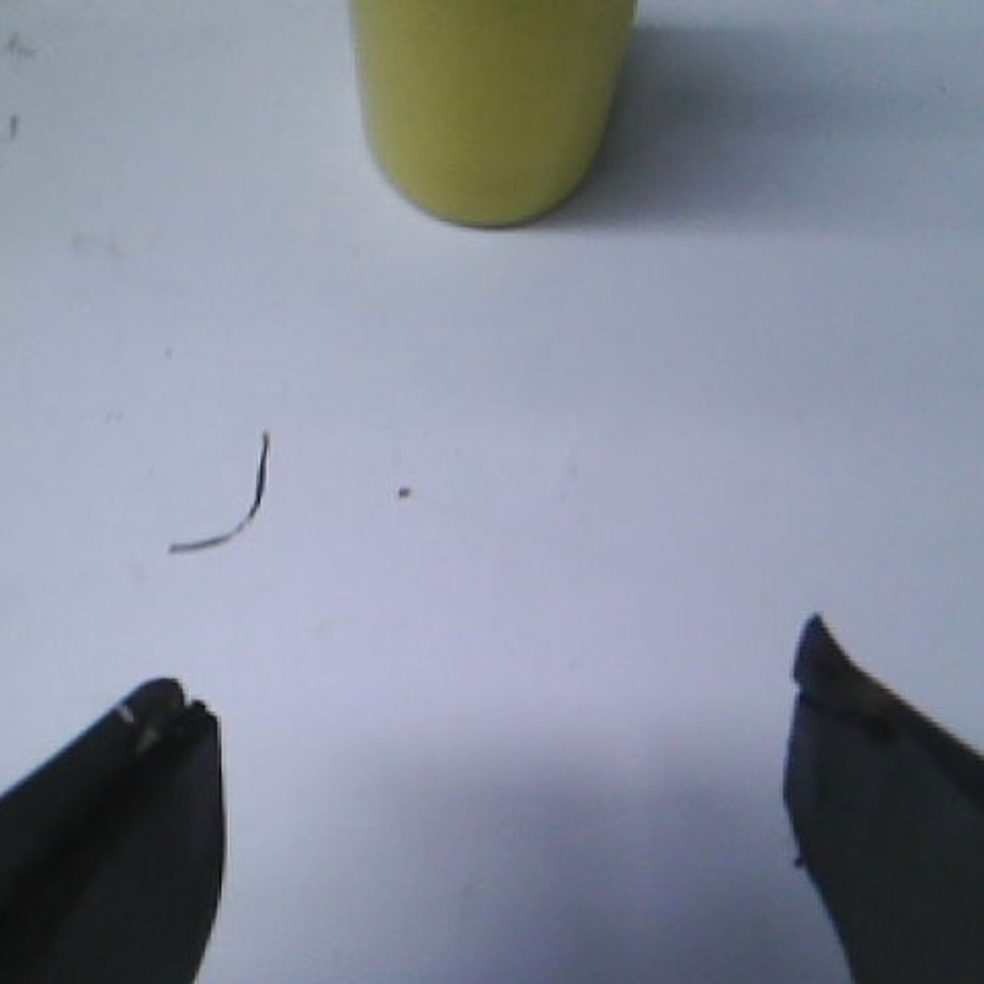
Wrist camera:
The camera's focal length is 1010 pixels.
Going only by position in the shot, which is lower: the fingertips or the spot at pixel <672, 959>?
the spot at pixel <672, 959>
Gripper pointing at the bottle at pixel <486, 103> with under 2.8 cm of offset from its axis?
no
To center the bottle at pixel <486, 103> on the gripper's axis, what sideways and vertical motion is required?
left by 0.002 m; up by 0.068 m
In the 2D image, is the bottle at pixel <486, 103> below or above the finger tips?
above
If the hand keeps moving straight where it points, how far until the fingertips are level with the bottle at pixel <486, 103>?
0.129 m
